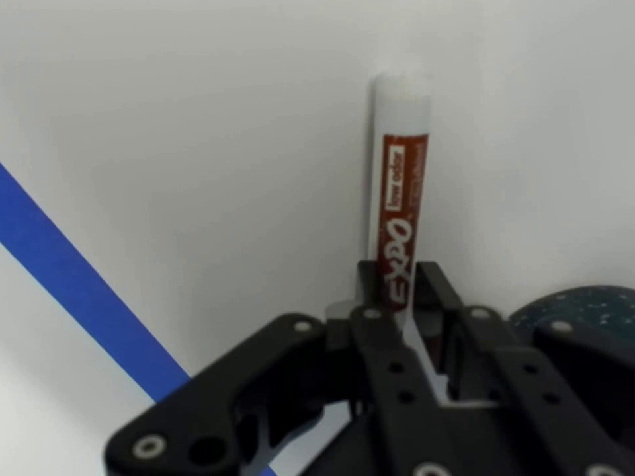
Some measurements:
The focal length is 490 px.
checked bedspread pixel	checked bedspread not found
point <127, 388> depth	0.22m
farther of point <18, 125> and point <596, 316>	point <596, 316>
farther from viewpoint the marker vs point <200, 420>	the marker
